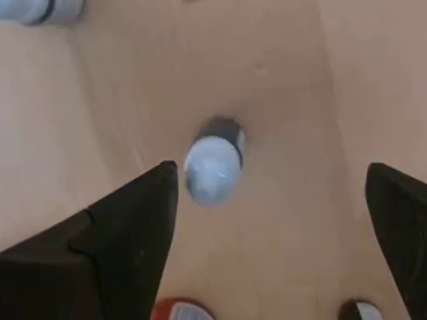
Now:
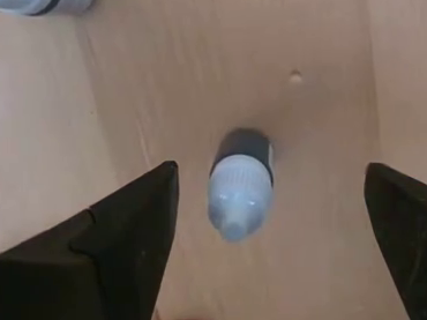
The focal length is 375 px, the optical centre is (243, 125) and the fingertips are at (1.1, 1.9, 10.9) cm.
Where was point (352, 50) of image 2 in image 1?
[308, 46]
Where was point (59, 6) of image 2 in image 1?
[52, 16]
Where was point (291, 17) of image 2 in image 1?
[253, 19]
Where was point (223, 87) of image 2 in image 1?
[197, 81]
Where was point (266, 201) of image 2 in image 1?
[233, 173]
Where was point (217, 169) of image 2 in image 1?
[192, 149]
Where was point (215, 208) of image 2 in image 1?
[189, 179]
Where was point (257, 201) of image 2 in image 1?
[227, 173]
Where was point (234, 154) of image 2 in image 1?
[207, 136]
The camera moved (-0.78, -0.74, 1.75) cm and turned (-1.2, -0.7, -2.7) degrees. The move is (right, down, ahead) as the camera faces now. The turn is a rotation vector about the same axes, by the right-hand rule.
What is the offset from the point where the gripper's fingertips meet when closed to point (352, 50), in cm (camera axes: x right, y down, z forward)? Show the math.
In image 1: (308, 46)
Lens distortion: small
Corrected for the turn = (308, 46) rotated by (1.2, 0.7, 2.7) degrees = (317, 41)
Parallax in x = 317 - 352 = -35 px
Pixels from centre = 317 - 243 = 74 px
Depth = (focal length * move right - pixels from centre * move ahead) / parallax = (375 * (-0.78) - 74 * 1.75) / (-35) = (-292.5 - 129.5) / (-35) = -422 / (-35) = 12.1 cm
Right of the camera = (x - centre x) * depth / focal length = (352 - 243) * 12.1 / 375 = 3.5 cm
Down from the camera = (y - centre y) * depth / focal length = (50 - 125) * 12.1 / 375 = -2.4 cm
Offset = (right, down, depth) - fingertips = (3.5, -2.4, 12.1) - (1.1, 1.9, 10.9) = (2.4, -4.3, 1.2) cm
Would the fingertips close on that exact spot? no
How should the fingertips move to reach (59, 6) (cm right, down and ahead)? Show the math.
In image 1: (52, 16)
Lens distortion: small
Corrected for the turn = (52, 16) rotated by (1.2, 0.7, 2.7) degrees = (62, -1)
Parallax in y = -1 - 6 = -7 px, too small to triangulate
Depth by eye ~ 10.1 cm
Right of the camera = (x - centre x) * depth / focal length = (59 - 243) * 10.1 / 375 = -5.0 cm
Down from the camera = (y - centre y) * depth / focal length = (6 - 125) * 10.1 / 375 = -3.2 cm
Offset = (right, down, depth) - fingertips = (-5.0, -3.2, 10.1) - (1.1, 1.9, 10.9) = (-6.1, -5.1, -0.8) cm
Would the fingertips close on that exact spot? no
